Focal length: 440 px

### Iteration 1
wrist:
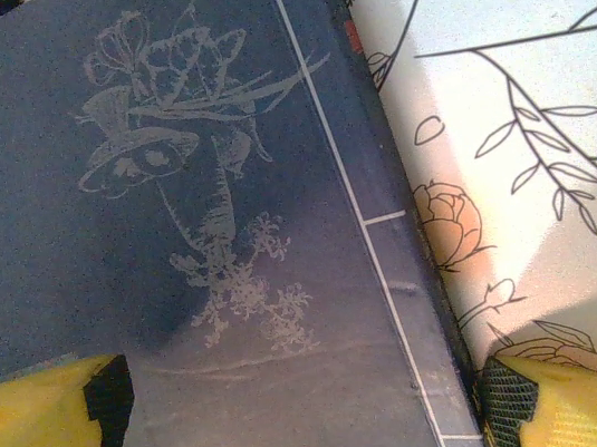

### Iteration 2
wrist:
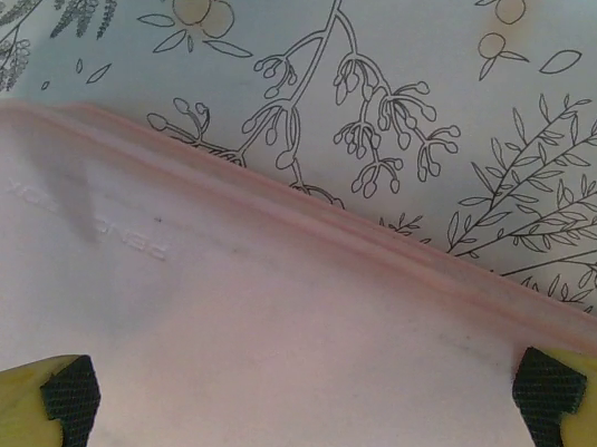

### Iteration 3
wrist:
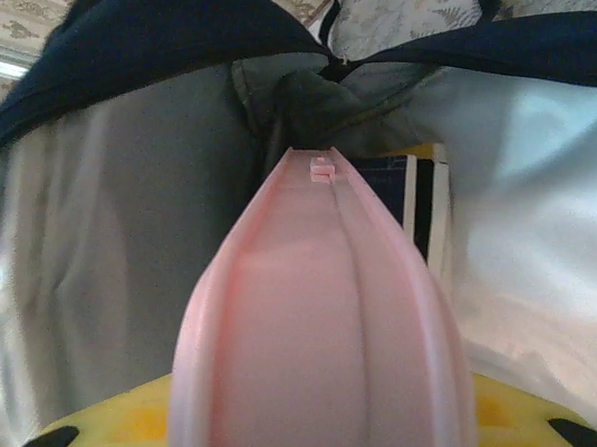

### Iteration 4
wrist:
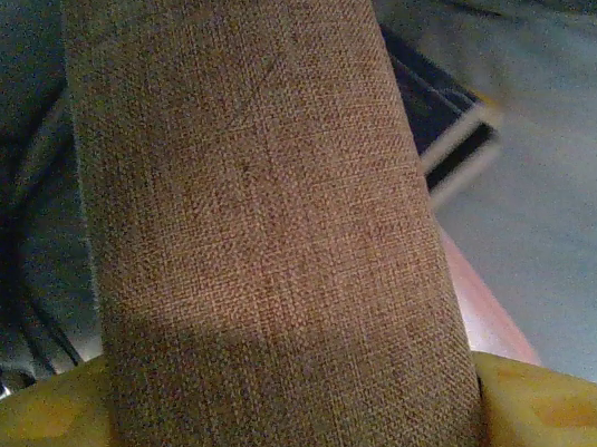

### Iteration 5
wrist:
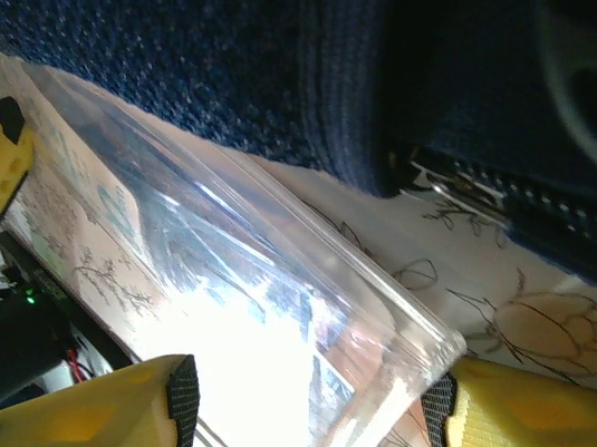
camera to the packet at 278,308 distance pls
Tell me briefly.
I'd estimate 5.0in.

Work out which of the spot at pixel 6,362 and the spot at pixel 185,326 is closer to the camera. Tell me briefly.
The spot at pixel 185,326 is nearer the lens.

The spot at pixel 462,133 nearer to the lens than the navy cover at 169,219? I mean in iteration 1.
Yes

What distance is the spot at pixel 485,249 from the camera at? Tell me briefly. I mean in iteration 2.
The depth is 4.5in.

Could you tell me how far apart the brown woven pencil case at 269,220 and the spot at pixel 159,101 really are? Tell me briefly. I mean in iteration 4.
I'd say 1.0in.

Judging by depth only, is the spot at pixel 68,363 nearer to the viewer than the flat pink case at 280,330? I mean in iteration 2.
Yes

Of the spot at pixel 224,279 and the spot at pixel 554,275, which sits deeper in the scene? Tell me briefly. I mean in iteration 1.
The spot at pixel 224,279 sits farther back.

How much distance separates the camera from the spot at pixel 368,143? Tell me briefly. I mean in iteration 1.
Around 3.2in.

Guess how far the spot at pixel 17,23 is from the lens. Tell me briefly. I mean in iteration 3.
Looks like 26.8in.

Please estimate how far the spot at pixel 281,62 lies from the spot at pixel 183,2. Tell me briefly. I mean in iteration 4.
0.8in or so.

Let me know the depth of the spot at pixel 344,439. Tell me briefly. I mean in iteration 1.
Around 4.3in.

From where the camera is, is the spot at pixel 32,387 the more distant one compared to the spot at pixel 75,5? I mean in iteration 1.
No

